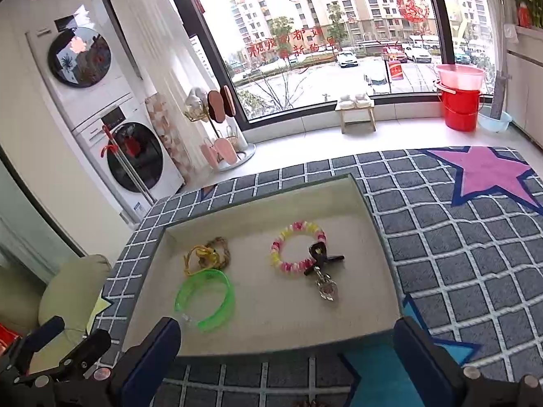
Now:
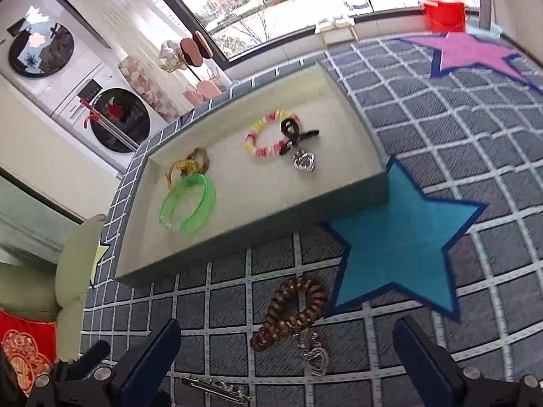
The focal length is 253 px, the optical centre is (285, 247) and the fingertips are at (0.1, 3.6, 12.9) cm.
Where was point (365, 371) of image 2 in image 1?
out of view
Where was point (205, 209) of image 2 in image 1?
[225, 314]
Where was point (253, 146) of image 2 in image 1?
[278, 258]
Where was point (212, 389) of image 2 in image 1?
out of view
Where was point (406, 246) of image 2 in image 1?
[407, 382]
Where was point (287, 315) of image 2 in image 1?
out of view
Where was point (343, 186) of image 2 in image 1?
[365, 334]
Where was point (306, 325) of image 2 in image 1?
out of view
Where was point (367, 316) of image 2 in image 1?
out of view
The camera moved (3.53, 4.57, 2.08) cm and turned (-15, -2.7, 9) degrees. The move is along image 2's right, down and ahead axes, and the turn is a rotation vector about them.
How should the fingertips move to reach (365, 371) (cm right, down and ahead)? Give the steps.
Match in image 1: out of view, so can't triangulate
Estimated depth ≈ 13.5 cm
Right of the camera ≈ 4.8 cm
Down from the camera ≈ 7.6 cm
From the fingertips = (right, down, depth) − fingertips = (4.8, 7.6, 13.5) − (0.1, 3.6, 12.9) = (4.7, 4.0, 0.6) cm
Between the fingers? no
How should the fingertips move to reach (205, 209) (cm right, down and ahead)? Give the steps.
Match in image 1: (225, 314)
Lens distortion: too large to triangulate
Estimated depth ≈ 24.1 cm
Right of the camera ≈ -8.0 cm
Down from the camera ≈ -3.8 cm
From the fingertips = (right, down, depth) − fingertips = (-8.0, -3.8, 24.1) − (0.1, 3.6, 12.9) = (-8.1, -7.4, 11.2) cm
Between the fingers? no
